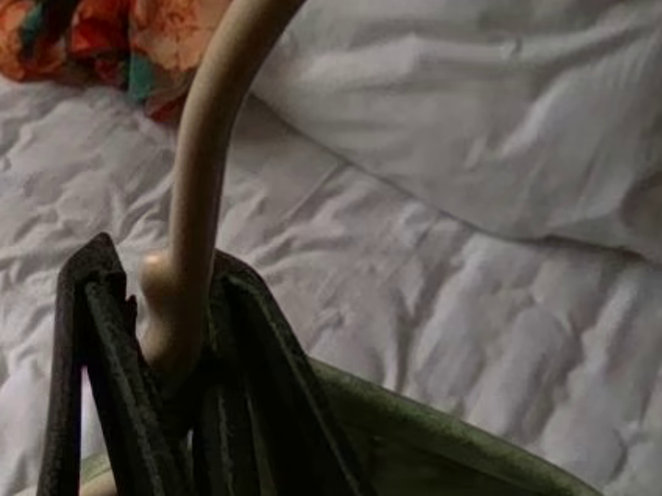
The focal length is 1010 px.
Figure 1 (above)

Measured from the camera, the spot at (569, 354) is 35 inches away.
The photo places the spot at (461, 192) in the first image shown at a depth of 36 inches.
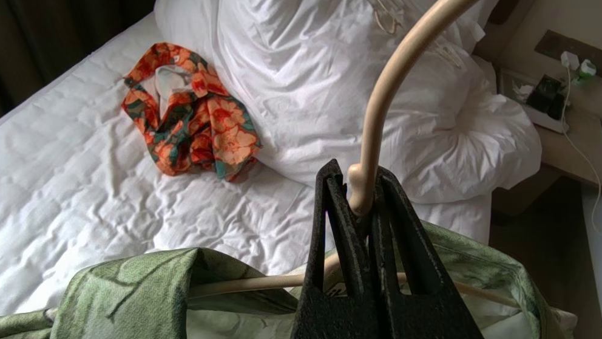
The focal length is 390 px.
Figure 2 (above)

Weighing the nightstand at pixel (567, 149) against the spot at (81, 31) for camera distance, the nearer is the nightstand at pixel (567, 149).
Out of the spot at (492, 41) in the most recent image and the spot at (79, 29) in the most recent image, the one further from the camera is the spot at (79, 29) in the most recent image.
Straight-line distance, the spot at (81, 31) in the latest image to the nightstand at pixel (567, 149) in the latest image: 79 inches.
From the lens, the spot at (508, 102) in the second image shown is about 42 inches away.
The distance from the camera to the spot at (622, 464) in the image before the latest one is 33 inches.
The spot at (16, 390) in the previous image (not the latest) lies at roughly 28 inches from the camera.
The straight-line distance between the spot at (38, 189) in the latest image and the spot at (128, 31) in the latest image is 23 inches.
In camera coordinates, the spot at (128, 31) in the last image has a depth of 47 inches.
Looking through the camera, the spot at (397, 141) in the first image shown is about 35 inches away.
